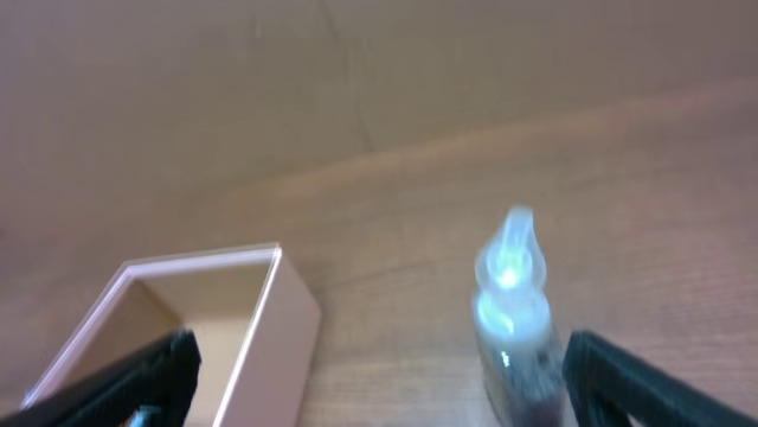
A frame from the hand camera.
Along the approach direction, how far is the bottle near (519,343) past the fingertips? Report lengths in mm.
Roughly 95 mm.
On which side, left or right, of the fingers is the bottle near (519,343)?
Right.
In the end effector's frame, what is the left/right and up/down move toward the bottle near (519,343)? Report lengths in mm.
Right: 81 mm, then down: 86 mm.
